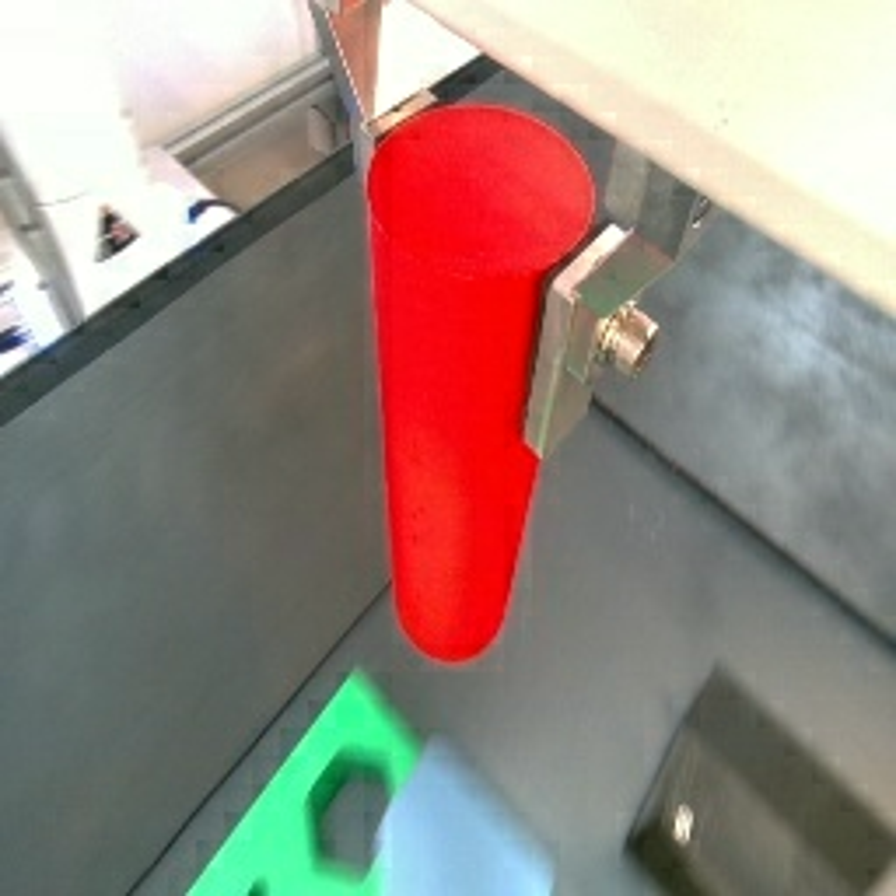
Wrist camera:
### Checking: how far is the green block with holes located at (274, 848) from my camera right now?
299 mm

